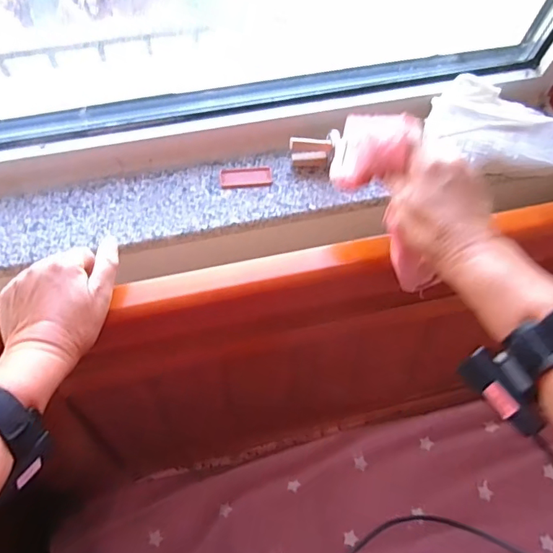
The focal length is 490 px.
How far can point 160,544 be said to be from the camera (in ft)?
2.77

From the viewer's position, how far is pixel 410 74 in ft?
1.87

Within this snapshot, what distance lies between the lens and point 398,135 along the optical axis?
1.361ft

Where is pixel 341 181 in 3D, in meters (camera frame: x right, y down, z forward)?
(0.063, -0.093, 0.475)

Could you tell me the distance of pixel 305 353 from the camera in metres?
0.64

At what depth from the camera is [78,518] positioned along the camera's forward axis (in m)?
0.84

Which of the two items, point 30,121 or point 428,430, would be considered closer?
point 30,121

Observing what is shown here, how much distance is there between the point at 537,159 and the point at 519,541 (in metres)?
0.67

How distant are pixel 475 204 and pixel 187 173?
313mm

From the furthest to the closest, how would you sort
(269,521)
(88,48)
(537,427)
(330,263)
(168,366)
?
(88,48)
(269,521)
(168,366)
(330,263)
(537,427)

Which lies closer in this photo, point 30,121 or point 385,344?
point 30,121

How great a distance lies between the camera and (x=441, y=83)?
0.57 metres

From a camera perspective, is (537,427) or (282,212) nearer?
(537,427)

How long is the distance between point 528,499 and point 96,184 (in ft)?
2.81

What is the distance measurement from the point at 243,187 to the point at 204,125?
0.286 feet

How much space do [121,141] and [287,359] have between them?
33.5 centimetres

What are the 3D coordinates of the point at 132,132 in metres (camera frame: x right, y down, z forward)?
(-0.163, -0.163, 0.542)

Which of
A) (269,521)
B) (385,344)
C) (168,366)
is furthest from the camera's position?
(269,521)

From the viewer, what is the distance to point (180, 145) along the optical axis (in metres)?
0.56

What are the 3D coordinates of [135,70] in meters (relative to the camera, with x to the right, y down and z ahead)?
(-0.373, -0.543, 1.261)

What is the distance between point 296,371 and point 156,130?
357mm

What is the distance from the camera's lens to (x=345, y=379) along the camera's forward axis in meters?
0.73

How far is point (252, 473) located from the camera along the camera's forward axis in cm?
89.2
